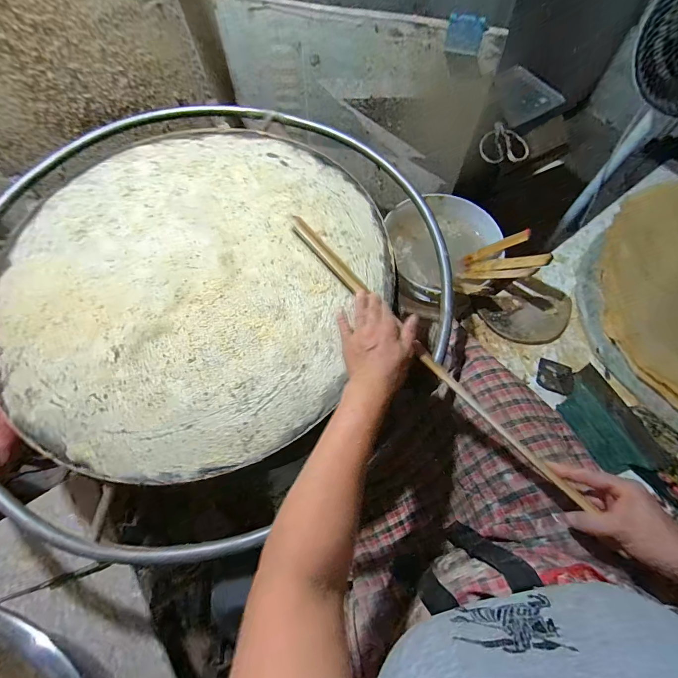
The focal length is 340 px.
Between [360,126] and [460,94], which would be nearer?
[460,94]

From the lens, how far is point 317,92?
0.823 metres

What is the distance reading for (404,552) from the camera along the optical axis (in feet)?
1.861

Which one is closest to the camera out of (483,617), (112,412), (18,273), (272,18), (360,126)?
(483,617)

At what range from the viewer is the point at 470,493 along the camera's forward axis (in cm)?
52.6

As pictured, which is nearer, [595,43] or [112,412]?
[112,412]

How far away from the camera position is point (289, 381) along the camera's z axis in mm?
484

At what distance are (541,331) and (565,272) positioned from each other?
0.175 meters

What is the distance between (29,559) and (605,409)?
104.3 centimetres

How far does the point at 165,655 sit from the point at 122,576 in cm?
13.9

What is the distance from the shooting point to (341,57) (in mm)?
747

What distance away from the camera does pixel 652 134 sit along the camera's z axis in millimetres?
852

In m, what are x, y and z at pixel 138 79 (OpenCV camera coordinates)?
(-0.439, -0.568, 0.751)

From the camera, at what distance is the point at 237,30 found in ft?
2.455

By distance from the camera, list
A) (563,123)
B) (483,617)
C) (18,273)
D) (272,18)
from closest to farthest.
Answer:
(483,617) < (18,273) < (272,18) < (563,123)

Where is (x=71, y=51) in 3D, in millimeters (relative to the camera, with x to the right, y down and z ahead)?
(-514, -552, 658)

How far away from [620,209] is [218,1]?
0.984 metres

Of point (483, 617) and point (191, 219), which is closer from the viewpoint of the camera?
point (483, 617)

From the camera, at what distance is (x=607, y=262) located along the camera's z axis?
73.9 cm

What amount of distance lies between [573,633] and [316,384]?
1.123 ft

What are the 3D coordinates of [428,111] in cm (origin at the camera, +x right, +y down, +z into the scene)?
(20.9, -53.0, 80.1)

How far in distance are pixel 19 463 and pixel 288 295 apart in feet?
1.999

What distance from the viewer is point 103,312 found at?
0.523 m
